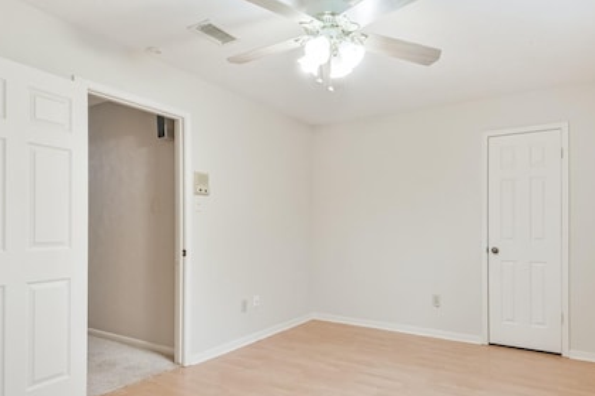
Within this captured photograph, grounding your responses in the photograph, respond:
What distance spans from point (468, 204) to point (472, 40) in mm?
1770

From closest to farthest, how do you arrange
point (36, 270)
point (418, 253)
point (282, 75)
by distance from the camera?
point (36, 270)
point (282, 75)
point (418, 253)

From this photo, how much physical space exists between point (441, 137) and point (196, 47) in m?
2.55

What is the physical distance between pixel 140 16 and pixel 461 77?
8.01ft

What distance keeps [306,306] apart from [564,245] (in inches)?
111

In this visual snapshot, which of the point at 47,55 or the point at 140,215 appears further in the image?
the point at 140,215

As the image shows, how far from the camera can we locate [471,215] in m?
3.92

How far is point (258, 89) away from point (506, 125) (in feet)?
7.78

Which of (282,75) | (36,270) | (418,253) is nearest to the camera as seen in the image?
(36,270)

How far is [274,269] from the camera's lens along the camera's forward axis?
4355 mm

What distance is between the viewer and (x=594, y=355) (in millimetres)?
3235

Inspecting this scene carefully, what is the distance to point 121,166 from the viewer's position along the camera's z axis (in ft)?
13.7

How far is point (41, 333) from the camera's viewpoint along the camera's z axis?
238 centimetres

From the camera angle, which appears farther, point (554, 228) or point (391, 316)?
point (391, 316)

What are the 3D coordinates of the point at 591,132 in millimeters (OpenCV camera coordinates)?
(2562, -568, 3388)

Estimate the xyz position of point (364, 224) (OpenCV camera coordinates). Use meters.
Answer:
(0.79, 0.31, 4.61)

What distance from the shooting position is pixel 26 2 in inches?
96.4

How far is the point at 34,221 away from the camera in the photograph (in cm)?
239

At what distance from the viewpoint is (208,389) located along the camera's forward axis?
9.19 ft

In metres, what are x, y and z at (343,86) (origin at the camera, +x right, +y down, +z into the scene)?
(0.43, -0.99, 3.68)

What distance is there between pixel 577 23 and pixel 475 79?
1000 mm

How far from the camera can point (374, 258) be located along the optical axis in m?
4.52

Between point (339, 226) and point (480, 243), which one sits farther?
point (339, 226)
